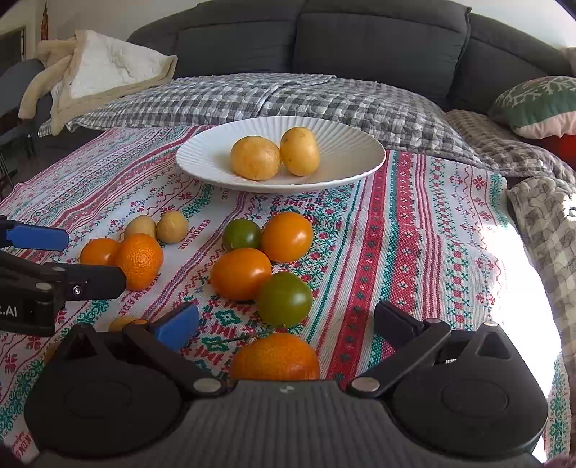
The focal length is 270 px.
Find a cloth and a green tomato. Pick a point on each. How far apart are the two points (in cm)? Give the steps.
Cloth: pixel (423, 236), depth ~ 18.3 cm
Green tomato: pixel (284, 298), depth ~ 13.3 cm
Offset across the image ~ 10.9 cm
Depth offset = 18.3 - 13.3 = 5.0 cm
Distance = sqrt(offset across the image**2 + depth offset**2) = sqrt(10.9**2 + 5.0**2) = 12.0 cm
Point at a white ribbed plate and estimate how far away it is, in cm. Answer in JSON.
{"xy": [351, 155], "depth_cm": 27.0}
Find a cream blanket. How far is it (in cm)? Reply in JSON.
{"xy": [93, 68], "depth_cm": 79.2}
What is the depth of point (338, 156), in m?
0.28
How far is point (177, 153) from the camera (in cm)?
23.7
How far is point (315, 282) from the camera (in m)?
0.17
